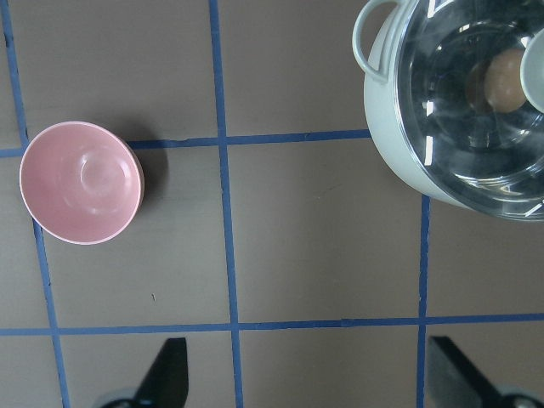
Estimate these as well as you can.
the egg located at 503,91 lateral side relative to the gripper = Right.
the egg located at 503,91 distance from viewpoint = 38.0 cm.
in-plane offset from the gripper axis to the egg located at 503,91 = Right: 21.0 cm, up: 14.4 cm.
